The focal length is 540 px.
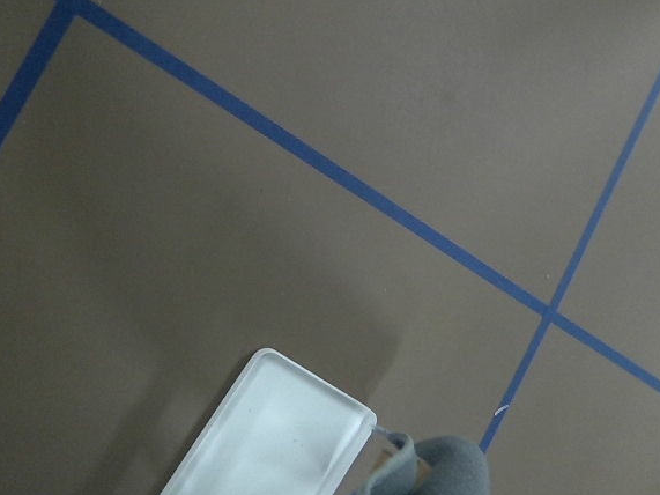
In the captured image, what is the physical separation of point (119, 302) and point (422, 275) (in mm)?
207

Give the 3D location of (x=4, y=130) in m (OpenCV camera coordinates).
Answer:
(-0.169, -0.061, 0.280)

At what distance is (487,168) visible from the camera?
1.324ft

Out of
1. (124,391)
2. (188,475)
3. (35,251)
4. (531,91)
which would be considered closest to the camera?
(35,251)

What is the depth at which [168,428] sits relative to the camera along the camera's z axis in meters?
0.335

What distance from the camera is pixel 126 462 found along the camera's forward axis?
1.072ft

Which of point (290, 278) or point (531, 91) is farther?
point (531, 91)

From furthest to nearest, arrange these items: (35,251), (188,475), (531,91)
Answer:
(531,91), (188,475), (35,251)

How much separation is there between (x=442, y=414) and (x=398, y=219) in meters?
0.160

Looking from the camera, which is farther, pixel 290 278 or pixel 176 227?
pixel 290 278

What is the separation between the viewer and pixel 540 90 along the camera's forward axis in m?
0.413

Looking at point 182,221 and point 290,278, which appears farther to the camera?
point 290,278

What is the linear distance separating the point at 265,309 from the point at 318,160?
103mm

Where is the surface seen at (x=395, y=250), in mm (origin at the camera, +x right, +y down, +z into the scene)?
(47, 2, 382)

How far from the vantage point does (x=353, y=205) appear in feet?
1.194

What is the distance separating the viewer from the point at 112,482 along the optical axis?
32.5cm

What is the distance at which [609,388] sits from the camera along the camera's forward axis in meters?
0.490

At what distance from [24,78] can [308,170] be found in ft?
0.538

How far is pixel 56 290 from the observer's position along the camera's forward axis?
0.300 m

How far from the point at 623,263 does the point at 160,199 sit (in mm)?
395

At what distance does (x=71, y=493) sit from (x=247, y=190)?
21.0cm

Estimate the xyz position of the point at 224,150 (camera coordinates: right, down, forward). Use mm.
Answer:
(-63, -58, 326)

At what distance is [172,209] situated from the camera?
319 millimetres
